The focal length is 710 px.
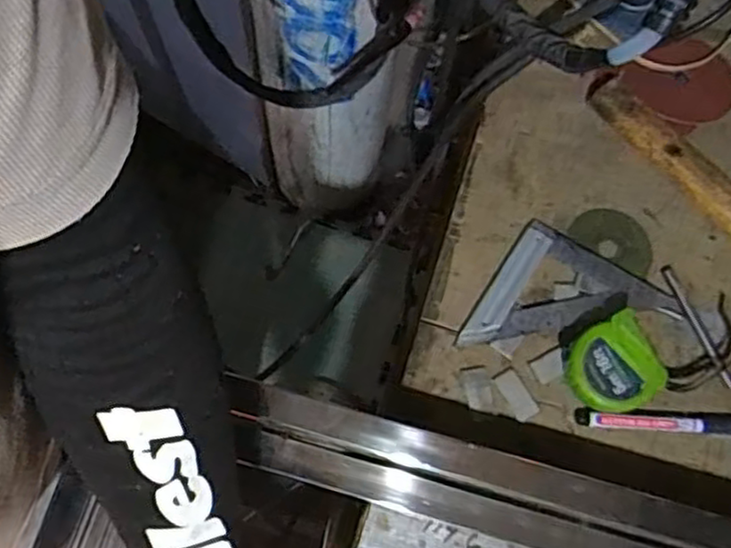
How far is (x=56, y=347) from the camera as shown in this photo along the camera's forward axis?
0.290 m

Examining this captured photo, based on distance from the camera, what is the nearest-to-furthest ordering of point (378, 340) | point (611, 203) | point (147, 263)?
1. point (147, 263)
2. point (611, 203)
3. point (378, 340)

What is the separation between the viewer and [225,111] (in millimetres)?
1241

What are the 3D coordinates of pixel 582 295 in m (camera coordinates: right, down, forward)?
(0.171, 0.017, 0.562)

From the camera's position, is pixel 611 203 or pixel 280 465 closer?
pixel 280 465

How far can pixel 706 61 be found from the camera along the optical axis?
2.102ft

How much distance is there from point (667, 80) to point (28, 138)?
22.30 inches

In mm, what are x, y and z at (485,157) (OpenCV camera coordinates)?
(102, -99, 606)

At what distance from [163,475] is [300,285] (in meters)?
1.072

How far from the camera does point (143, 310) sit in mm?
289

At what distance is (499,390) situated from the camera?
540mm

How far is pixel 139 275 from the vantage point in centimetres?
28.2

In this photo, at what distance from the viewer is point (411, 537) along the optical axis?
0.504 metres

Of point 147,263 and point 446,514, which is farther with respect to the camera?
point 446,514

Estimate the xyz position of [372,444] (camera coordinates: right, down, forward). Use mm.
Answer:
(5, 114, 477)

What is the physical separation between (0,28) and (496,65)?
48.8cm

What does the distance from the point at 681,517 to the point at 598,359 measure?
0.377 ft

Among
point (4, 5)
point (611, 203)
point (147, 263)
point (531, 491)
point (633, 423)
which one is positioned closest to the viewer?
point (4, 5)

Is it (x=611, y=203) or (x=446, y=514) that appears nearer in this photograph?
(x=446, y=514)

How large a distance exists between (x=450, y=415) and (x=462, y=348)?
0.169 feet

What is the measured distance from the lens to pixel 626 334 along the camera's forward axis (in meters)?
0.517

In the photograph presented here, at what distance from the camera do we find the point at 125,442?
31.5 cm

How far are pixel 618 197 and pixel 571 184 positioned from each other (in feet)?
0.131
